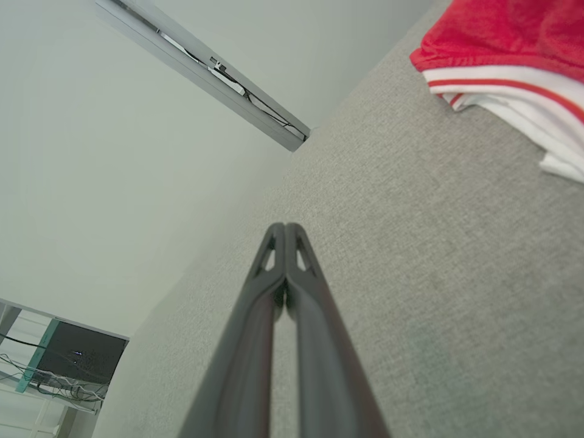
Say the depth of the white-striped hem at 545,91. Reply in plain English. In camera coordinates, the white-striped hem at 545,91 has a depth of 131 millimeters.
Pick the nearer of the spot at 62,263 and the spot at 39,19. Reply in plain English. The nearer to the camera, of the spot at 62,263 and the spot at 39,19, is the spot at 39,19.
From where this photo was taken, how far away is the spot at 5,25? Reply in plain English. The distance from the camera to the spot at 5,25 is 515 millimeters.
Determine the distance from the white-striped hem at 545,91 to the spot at 62,263. Reply in plain English. A string stretched from the white-striped hem at 545,91 to the spot at 62,263 would measure 1076 millimeters.
What's the camera depth reading for the spot at 8,312? Reply in plain English. From the viewpoint of this photo, the spot at 8,312 is 1041 millimeters away.
Camera distance of the spot at 568,182? Reply in plain English. The estimated depth of the spot at 568,182 from the camera is 124 millimeters.
